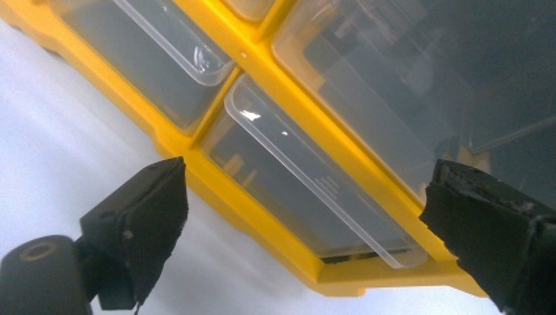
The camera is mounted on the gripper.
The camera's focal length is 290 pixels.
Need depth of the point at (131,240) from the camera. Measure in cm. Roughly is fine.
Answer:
roughly 6 cm
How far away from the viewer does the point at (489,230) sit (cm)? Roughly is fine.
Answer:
roughly 7 cm
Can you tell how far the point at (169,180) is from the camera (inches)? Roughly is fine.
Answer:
roughly 3 in
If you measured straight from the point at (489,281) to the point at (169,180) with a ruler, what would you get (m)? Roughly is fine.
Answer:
roughly 0.09 m
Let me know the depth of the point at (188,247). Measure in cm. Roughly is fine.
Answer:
roughly 18 cm
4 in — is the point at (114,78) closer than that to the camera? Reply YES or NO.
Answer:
NO
